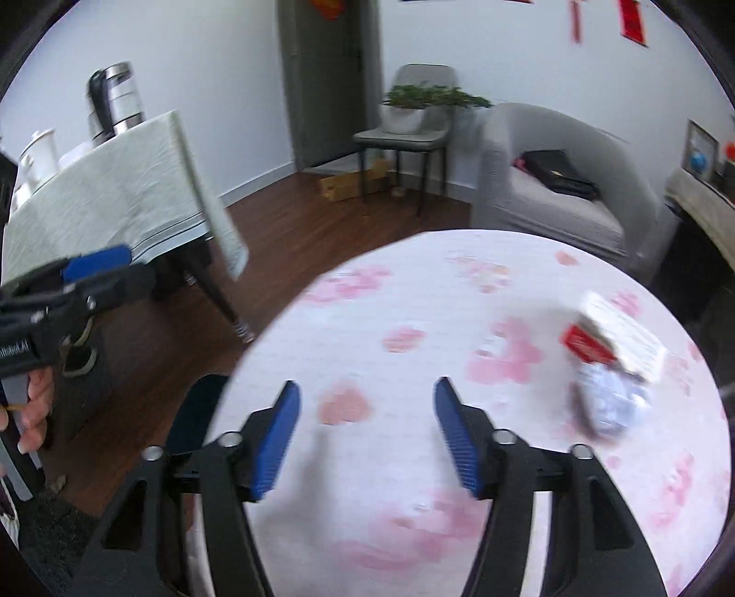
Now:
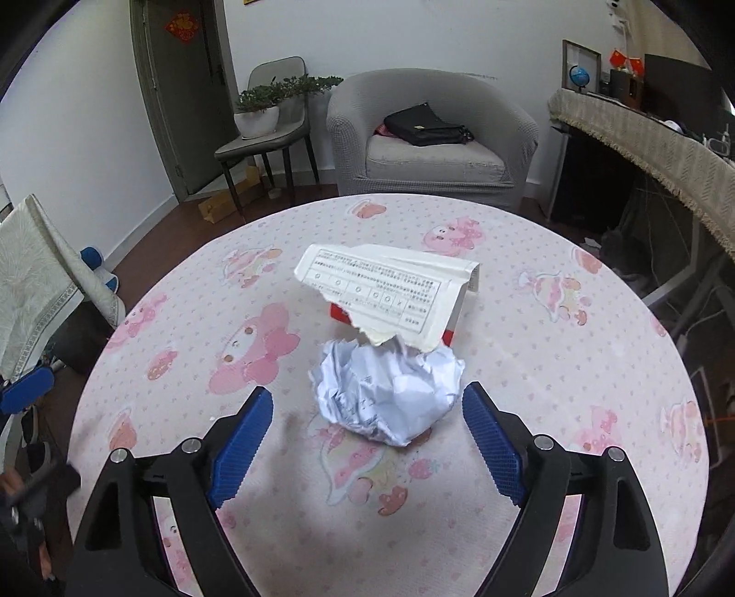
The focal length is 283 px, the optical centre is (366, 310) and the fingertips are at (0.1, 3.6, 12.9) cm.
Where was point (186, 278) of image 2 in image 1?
[411, 261]
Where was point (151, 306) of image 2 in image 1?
[370, 275]
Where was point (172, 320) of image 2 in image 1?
[405, 298]
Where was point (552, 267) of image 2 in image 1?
[673, 347]
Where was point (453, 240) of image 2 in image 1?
[623, 307]
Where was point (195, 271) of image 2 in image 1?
[420, 257]
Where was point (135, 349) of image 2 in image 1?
[356, 313]
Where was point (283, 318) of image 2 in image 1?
[526, 331]
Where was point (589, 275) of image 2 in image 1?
[693, 361]
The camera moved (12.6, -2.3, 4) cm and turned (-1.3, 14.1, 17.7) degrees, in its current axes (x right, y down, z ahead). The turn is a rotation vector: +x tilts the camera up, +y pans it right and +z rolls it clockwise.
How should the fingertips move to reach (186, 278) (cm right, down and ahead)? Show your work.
Same point in image 1: (411, 261)
Lens distortion: too large to triangulate
Depth by eye ≈ 21.9 cm
Right of the camera ≈ -16.5 cm
Down from the camera ≈ -2.9 cm
Offset = (right, down, depth) - fingertips = (-16.5, -2.9, 21.9) - (0.1, 3.6, 12.9) = (-16.6, -6.5, 9.0) cm
Between the fingers? no
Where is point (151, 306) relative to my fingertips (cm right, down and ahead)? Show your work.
Same point in image 1: (370, 275)
Lens distortion: too large to triangulate
Depth by eye ≈ 19.9 cm
Right of the camera ≈ -19.3 cm
Down from the camera ≈ -0.3 cm
Offset = (right, down, depth) - fingertips = (-19.3, -0.3, 19.9) - (0.1, 3.6, 12.9) = (-19.4, -3.9, 7.0) cm
Between the fingers? no
